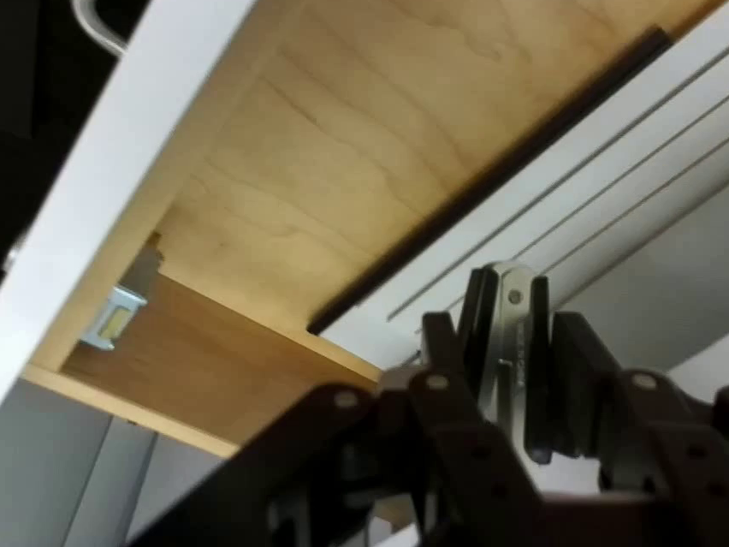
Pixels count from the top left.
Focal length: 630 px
Question: Which of the open drawer located at (x=347, y=145) or point (x=32, y=114) is the shorter distance from the camera?
Answer: The open drawer located at (x=347, y=145).

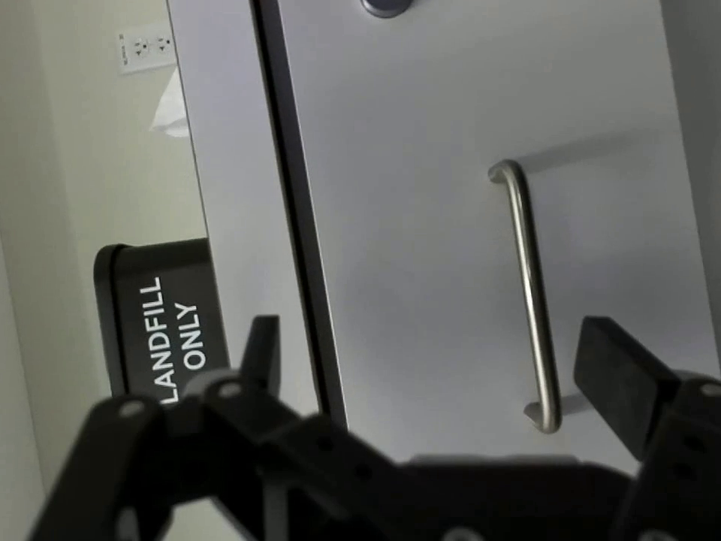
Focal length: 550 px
Question: Which of the partly open drawer located at (x=439, y=249) or point (x=34, y=272) is the shorter distance from the camera?
Answer: The partly open drawer located at (x=439, y=249).

